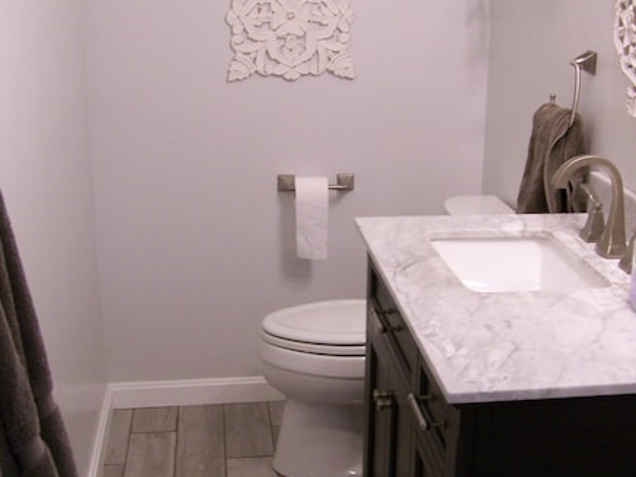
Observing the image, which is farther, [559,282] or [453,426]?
[559,282]

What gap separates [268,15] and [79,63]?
550 mm

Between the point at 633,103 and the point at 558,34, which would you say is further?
the point at 558,34

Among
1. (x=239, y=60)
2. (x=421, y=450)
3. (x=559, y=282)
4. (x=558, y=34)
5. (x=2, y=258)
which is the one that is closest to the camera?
(x=2, y=258)

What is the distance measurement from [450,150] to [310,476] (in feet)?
3.53

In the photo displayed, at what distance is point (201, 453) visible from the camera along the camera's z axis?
9.61 feet

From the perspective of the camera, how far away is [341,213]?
311 centimetres

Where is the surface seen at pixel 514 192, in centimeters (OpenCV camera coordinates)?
(55, -13, 280)

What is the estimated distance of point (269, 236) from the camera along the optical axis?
311 centimetres

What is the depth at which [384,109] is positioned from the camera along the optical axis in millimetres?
3032

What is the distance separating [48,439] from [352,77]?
1912 millimetres

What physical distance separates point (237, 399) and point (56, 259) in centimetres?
114

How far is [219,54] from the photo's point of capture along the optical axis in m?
2.92

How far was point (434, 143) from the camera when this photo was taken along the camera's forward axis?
3080 millimetres

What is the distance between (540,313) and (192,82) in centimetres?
164

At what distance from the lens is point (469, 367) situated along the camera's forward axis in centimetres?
138

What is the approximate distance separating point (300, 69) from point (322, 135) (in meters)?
0.21

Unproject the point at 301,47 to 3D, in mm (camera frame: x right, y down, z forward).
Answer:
(-46, -556, 2937)

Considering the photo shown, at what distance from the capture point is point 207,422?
3.12 metres

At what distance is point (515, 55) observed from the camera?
276 centimetres

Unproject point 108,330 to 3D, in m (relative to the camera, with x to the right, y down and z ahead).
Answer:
(-0.65, 0.29, 3.13)

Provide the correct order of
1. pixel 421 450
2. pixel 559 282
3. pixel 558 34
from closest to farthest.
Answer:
pixel 421 450, pixel 559 282, pixel 558 34

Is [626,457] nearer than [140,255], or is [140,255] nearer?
[626,457]
